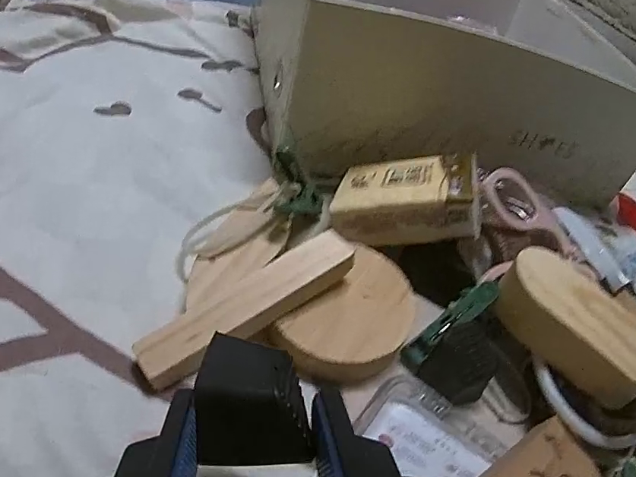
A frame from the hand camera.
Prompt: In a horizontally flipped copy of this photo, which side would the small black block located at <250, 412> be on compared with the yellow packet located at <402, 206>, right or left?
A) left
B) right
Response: B

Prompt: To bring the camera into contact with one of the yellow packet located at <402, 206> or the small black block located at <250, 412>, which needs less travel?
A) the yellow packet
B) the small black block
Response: B

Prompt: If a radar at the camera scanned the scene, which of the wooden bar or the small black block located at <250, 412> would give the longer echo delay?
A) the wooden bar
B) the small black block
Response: A

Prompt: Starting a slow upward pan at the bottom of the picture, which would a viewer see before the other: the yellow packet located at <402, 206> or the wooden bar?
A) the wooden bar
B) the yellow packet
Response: A

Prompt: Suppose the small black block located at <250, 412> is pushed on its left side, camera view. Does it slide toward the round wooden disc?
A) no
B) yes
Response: B

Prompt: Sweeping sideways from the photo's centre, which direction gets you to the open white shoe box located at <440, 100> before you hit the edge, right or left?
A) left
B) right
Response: B

